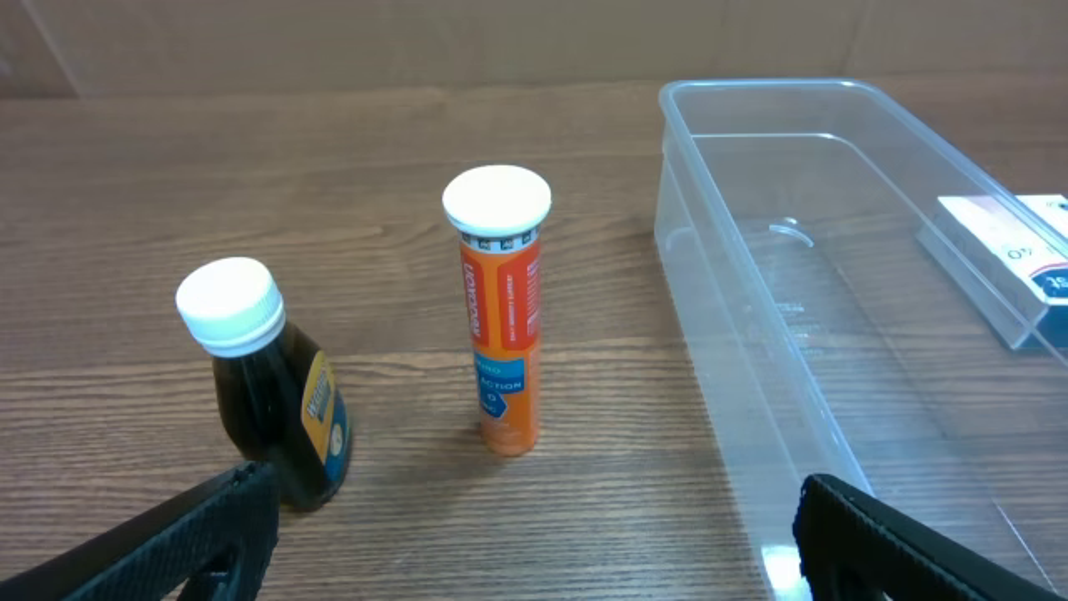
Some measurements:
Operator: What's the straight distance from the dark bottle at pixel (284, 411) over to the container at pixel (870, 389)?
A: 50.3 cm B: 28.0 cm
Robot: B
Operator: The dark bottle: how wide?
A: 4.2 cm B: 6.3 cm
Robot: A
